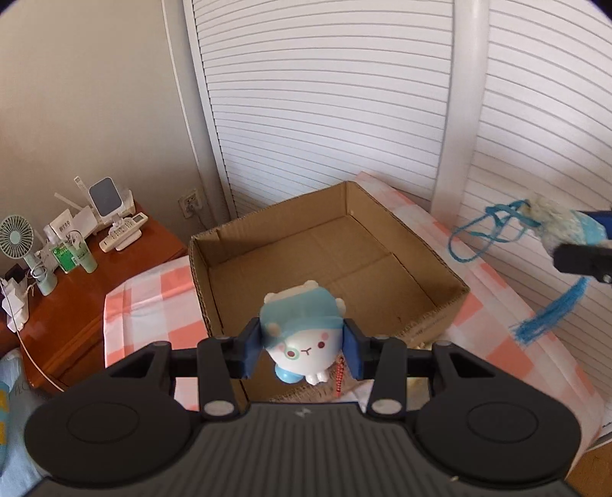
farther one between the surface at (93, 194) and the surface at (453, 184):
the surface at (93, 194)
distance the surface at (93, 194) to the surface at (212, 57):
19.3 inches
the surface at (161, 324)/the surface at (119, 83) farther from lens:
the surface at (119, 83)
